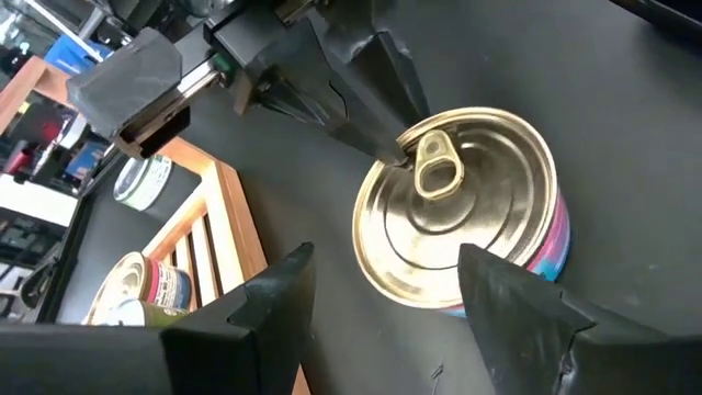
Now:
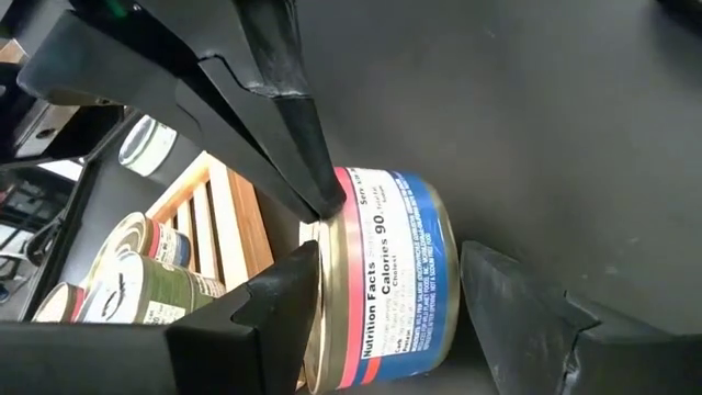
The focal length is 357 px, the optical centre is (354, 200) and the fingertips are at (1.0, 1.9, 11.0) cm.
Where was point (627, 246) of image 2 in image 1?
[648, 274]
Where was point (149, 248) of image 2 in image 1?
[149, 289]
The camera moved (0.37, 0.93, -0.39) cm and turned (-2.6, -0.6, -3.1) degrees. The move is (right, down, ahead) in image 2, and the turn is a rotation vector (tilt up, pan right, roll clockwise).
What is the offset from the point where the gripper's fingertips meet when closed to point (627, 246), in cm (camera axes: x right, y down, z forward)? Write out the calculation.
In image 1: (648, 274)
Lens distortion: small
Corrected for the turn = (648, 274) rotated by (2.6, 0.6, 3.1) degrees = (648, 274)
Disparity in y = 274 − 246 = 28 px
Pixels from centre = 274 − 200 = 74 px
Depth = (focal length × move down − pixels from centre × move ahead) ÷ disparity = (357 × 0.93 − 74 × (-0.39)) ÷ 28 = (332.01 − (-28.86)) ÷ 28 = 360.87 ÷ 28 = 12.9 cm
Right of the camera = (x − centre x) × depth ÷ focal length = (627 − 354) × 12.9 ÷ 357 = 9.9 cm
Down from the camera = (y − centre y) × depth ÷ focal length = (246 − 200) × 12.9 ÷ 357 = 1.7 cm
From the fingertips = (right, down, depth) − fingertips = (9.9, 1.7, 12.9) − (1.0, 1.9, 11.0) = (8.9, -0.2, 1.9) cm
Between the fingers? no
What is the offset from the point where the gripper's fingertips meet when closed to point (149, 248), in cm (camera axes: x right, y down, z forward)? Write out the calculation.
In image 1: (149, 289)
Lens distortion: small
Corrected for the turn = (149, 289) rotated by (2.6, 0.6, 3.1) degrees = (152, 261)
Disparity in y = 261 − 248 = 13 px
Pixels from centre = 261 − 200 = 61 px
Depth = (focal length × move down − pixels from centre × move ahead) ÷ disparity = (357 × 0.93 − 61 × (-0.39)) ÷ 13 = (332.01 − (-23.79)) ÷ 13 = 355.8 ÷ 13 = 27.4 cm
Right of the camera ≈ -15.9 cm
Down from the camera ≈ 3.7 cm
From the fingertips = (right, down, depth) − fingertips = (-15.9, 3.7, 27.4) − (1.0, 1.9, 11.0) = (-16.9, 1.8, 16.4) cm
Between the fingers? no
